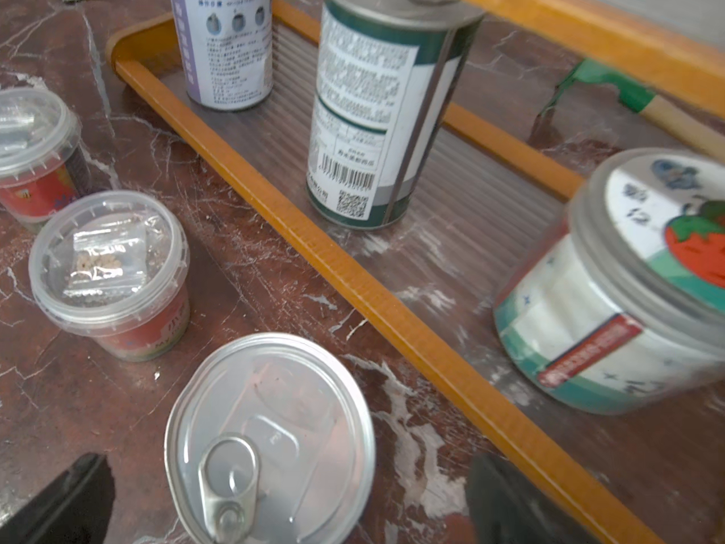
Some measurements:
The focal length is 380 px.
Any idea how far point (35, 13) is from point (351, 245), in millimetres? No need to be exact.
443 millimeters
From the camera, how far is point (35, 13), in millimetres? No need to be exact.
352 millimeters
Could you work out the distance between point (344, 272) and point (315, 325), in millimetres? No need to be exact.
35 millimeters
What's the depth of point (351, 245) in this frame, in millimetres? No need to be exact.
265 millimeters
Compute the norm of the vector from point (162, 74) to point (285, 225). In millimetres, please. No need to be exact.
220 millimeters
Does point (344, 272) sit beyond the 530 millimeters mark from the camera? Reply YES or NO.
NO
